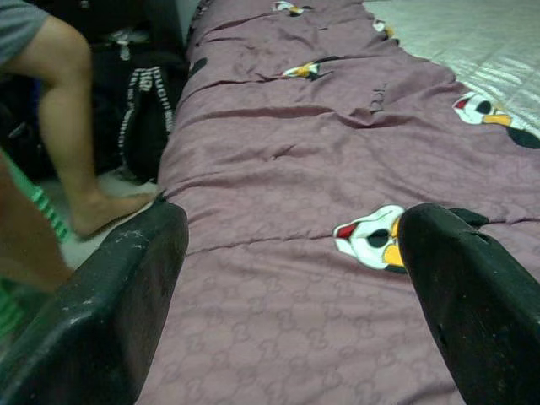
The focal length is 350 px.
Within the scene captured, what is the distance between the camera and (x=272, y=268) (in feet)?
0.89

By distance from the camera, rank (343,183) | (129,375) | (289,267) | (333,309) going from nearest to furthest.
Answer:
1. (129,375)
2. (333,309)
3. (289,267)
4. (343,183)

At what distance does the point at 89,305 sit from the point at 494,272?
0.233 ft

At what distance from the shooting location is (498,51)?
741 mm

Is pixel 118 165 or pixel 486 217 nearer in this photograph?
pixel 486 217

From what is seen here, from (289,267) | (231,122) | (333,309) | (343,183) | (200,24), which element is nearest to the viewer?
(333,309)

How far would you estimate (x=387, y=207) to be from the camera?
31.9 centimetres

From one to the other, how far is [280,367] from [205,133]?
1.142 feet

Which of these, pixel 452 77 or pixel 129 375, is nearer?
pixel 129 375

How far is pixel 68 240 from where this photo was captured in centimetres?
90.0

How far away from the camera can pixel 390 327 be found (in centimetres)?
22.5

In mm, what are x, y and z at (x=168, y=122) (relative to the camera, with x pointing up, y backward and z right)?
(227, -985, -295)

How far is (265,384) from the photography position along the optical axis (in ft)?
0.65

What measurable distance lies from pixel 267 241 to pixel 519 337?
0.24 meters

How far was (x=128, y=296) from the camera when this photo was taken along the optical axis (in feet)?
0.20

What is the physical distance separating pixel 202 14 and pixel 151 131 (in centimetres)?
40.6

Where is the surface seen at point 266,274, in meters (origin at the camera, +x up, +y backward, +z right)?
(-0.057, -0.266, -0.004)

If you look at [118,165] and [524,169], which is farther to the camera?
[118,165]

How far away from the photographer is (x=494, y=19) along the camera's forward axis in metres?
0.96

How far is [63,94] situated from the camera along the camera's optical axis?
76.3cm

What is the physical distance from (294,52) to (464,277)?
732 mm

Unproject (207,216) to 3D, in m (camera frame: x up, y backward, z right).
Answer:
(-0.015, -0.339, -0.063)

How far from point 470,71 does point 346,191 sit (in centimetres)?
50.7
